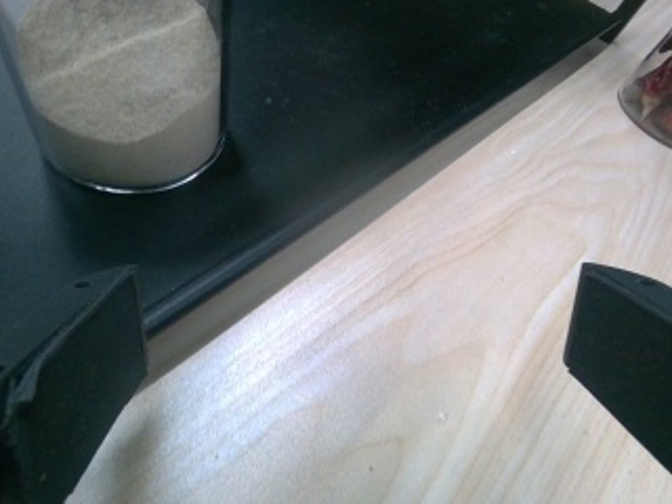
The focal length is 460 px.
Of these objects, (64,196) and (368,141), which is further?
(368,141)

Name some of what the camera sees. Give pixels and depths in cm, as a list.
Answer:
- powder jar (122, 89): 10.9 cm

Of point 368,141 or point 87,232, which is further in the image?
point 368,141

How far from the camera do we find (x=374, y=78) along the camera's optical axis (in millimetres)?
198

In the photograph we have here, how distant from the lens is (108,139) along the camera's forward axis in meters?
0.118

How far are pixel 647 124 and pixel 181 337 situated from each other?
0.252m

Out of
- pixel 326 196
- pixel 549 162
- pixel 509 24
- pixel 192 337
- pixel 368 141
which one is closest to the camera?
pixel 192 337

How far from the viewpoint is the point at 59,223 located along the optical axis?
0.124m

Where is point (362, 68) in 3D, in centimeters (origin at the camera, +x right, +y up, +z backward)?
(1.1, 8.1, -20.1)

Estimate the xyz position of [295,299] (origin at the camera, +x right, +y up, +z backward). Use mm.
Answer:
(-13, -15, -141)

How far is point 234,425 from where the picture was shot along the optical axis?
116 millimetres

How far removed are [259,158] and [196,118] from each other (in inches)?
1.20

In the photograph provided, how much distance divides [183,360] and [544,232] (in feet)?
0.469

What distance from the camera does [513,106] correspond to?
23.1 cm

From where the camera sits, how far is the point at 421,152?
16.7 cm

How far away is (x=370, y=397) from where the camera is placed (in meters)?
0.129

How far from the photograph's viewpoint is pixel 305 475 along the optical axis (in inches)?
4.48

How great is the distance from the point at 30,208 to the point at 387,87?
0.143 metres
